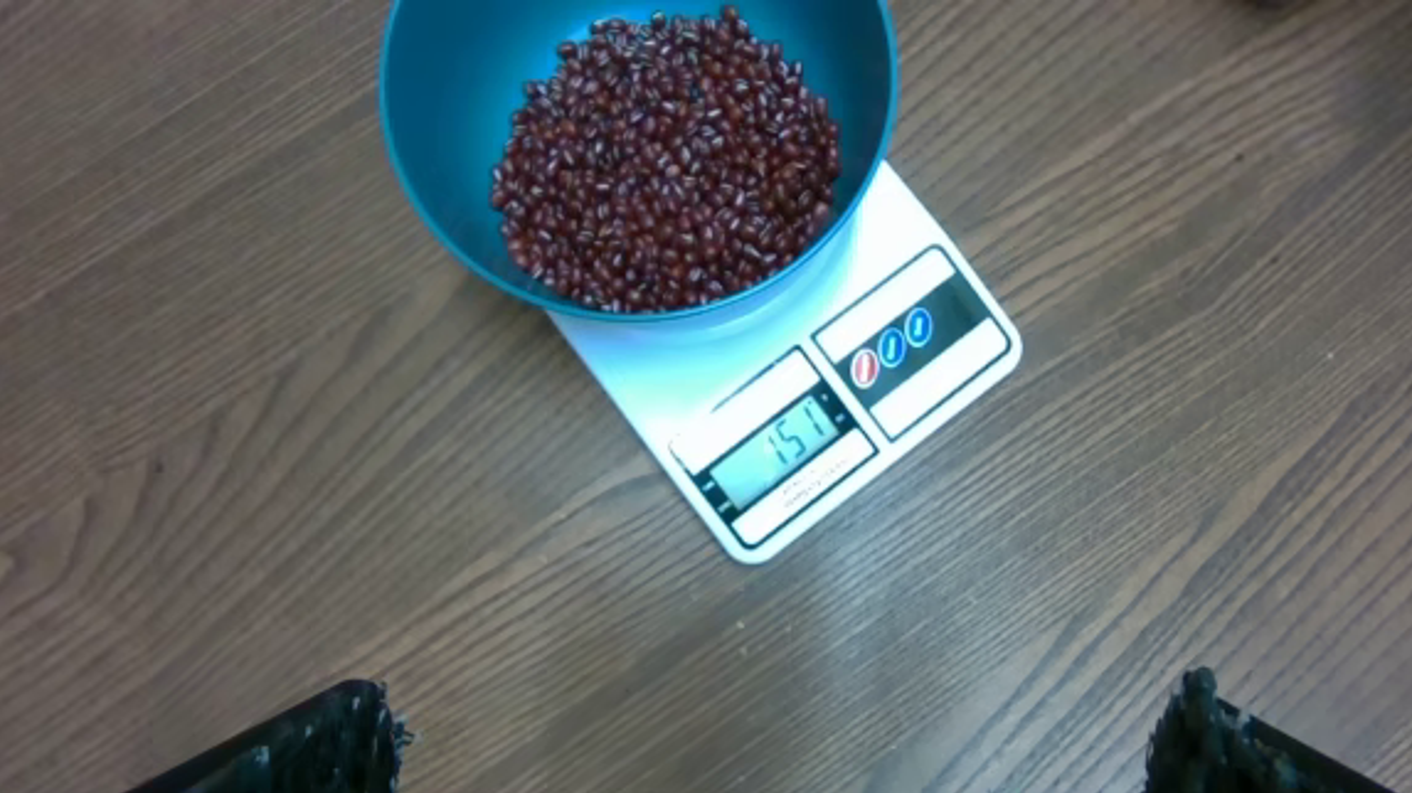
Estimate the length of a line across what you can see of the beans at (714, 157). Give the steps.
Physical size: about 13.4 cm
Edges: (494, 177), (840, 146)
Size in pixels = sqrt((840 - 494)^2 + (177 - 146)^2) = 347 px
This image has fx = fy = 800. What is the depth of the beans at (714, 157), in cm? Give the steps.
Distance = focal length * physical size / size in pixels = 800 * 13.4 / 347 = 30.9 cm
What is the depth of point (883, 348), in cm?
33.4
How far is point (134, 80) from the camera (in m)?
0.36
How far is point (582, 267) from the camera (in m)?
0.30
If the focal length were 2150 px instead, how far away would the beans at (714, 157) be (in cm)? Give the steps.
Distance = focal length * physical size / size in pixels = 2150 * 13.4 / 347 = 83.0 cm
